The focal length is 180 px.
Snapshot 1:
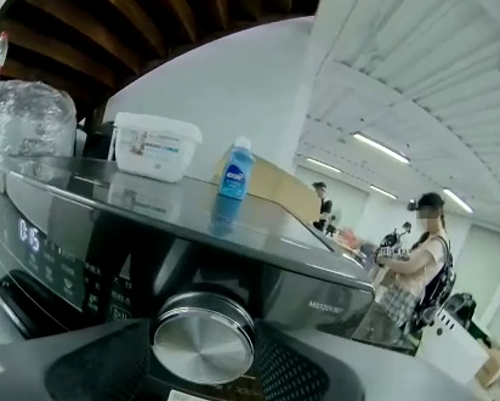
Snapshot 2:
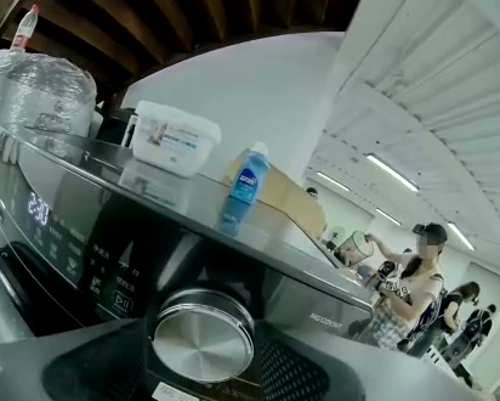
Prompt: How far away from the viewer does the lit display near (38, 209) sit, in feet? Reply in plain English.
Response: From where the picture was taken, the lit display near (38, 209) is about 0.3 feet away.

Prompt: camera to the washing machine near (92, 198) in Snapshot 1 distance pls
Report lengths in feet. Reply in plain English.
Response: From where the picture was taken, the washing machine near (92, 198) in Snapshot 1 is about 0.3 feet away.

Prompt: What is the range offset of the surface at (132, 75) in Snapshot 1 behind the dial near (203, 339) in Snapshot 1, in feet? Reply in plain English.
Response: The distance from the camera to the surface at (132, 75) in Snapshot 1 exceeds that to the dial near (203, 339) in Snapshot 1 by 4.1 feet.

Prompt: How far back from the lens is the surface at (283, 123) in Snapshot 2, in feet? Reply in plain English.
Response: The surface at (283, 123) in Snapshot 2 is at a depth of 5.1 feet.

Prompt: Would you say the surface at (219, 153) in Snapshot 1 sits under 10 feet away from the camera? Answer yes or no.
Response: yes

